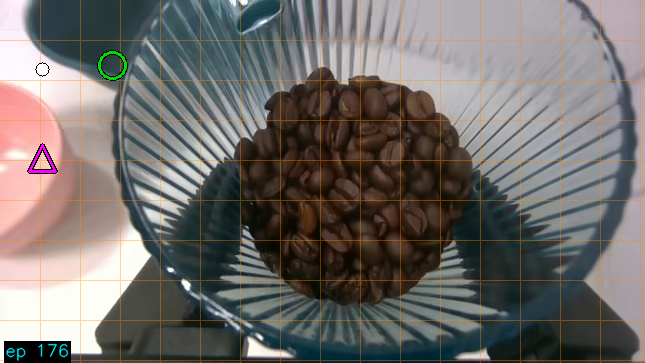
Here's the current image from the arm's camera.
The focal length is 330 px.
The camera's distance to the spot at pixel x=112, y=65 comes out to 0.327 meters.
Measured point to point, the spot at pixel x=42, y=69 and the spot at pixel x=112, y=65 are 0.087 meters apart.
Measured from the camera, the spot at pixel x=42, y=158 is 0.292 meters away.
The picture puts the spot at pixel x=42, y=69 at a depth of 0.344 meters.
